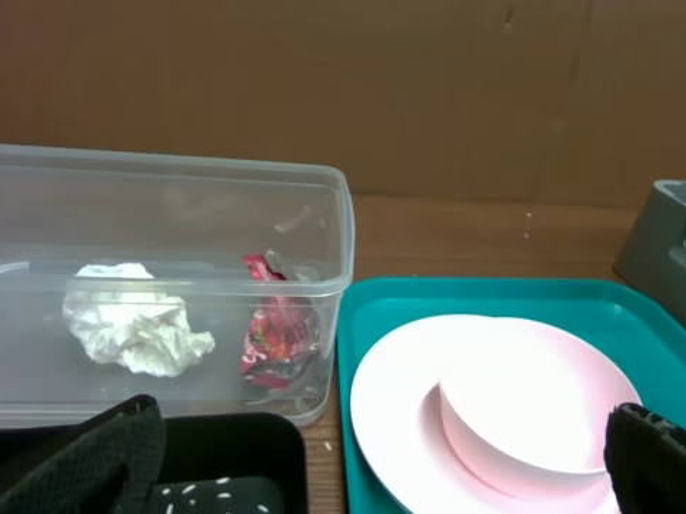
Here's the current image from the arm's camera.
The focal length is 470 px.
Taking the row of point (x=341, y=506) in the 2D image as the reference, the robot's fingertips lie above it.
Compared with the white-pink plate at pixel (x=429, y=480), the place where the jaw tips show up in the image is higher.
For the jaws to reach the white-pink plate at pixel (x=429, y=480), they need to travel 2 centimeters to the right, 15 centimeters down and 10 centimeters forward.
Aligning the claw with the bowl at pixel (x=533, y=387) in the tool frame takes 10 centimeters to the right and 15 centimeters down.
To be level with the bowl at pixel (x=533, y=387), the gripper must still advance 18 centimeters.
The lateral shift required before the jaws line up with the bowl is 10 centimeters to the right.
